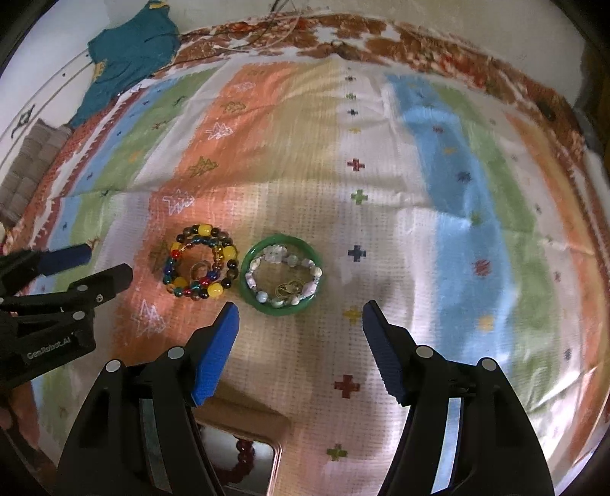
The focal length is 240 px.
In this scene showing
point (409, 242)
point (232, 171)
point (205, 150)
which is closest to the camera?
point (409, 242)

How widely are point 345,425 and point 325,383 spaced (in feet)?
0.130

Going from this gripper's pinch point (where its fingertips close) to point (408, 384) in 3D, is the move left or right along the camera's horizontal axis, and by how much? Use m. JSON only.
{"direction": "right", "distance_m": 0.035}

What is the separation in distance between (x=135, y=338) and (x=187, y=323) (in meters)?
0.064

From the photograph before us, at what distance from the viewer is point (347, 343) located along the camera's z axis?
0.571 ft

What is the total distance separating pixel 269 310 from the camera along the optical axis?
190 millimetres

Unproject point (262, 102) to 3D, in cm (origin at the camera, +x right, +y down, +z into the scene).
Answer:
(-6.7, -23.7, 32.0)

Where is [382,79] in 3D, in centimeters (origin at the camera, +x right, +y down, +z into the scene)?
(15.5, -34.0, 35.8)

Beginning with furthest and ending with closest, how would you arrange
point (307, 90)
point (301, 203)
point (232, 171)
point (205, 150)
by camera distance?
point (307, 90) → point (205, 150) → point (232, 171) → point (301, 203)

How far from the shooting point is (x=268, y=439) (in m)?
0.096

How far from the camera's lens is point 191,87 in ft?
1.206

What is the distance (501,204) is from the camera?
231 millimetres

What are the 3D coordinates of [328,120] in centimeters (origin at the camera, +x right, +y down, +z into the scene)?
(3.2, -17.8, 28.9)

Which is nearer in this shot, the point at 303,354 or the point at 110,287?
the point at 110,287

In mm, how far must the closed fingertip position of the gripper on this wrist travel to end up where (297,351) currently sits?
68

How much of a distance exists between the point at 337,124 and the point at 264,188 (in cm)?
14.9

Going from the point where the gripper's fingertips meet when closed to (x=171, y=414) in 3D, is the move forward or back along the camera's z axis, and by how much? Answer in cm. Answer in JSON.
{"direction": "back", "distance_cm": 8.3}

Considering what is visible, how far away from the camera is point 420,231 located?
8.25 inches

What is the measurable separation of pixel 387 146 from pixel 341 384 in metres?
0.270

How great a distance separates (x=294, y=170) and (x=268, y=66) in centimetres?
34.2

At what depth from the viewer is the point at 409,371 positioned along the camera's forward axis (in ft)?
0.230

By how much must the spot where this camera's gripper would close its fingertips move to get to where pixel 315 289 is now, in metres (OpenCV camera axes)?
(0.008, -0.005, 0.058)

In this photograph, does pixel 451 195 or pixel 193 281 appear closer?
pixel 193 281

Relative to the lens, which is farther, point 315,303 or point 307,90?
point 307,90

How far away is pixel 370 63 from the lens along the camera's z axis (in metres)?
0.403

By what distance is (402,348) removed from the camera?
0.080 metres

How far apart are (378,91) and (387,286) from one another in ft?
1.135
